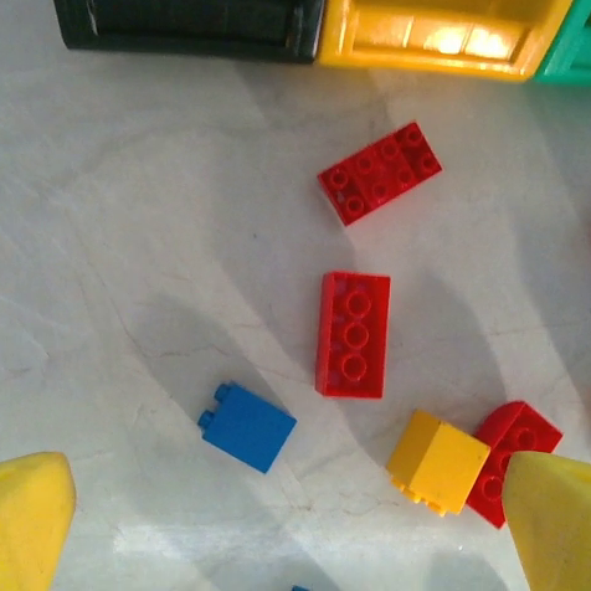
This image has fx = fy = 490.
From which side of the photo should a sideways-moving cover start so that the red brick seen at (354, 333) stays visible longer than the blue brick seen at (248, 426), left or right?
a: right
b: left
b
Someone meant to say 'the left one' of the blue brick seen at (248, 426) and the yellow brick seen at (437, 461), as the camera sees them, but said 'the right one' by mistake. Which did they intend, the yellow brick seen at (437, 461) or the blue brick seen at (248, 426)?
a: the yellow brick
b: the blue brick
b
